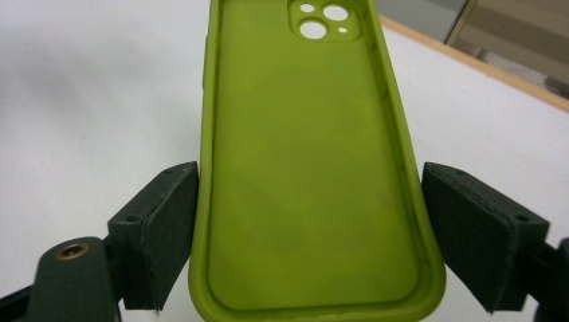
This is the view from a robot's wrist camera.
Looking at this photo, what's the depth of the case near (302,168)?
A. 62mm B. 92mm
B.
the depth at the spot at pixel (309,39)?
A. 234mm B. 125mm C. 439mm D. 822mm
B.
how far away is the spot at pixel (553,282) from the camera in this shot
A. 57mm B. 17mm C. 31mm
A.
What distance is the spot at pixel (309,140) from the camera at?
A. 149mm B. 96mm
B.
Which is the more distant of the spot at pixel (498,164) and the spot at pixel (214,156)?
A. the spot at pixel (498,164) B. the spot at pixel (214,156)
A.
